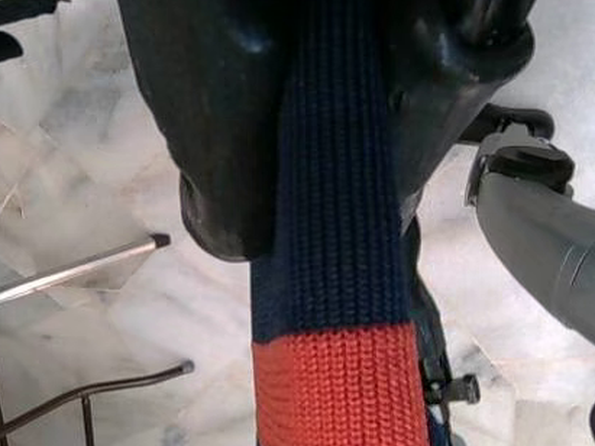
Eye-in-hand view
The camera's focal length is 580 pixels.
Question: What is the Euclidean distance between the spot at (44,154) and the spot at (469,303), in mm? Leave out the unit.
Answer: 809

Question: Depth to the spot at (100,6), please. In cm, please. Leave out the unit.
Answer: 94.2

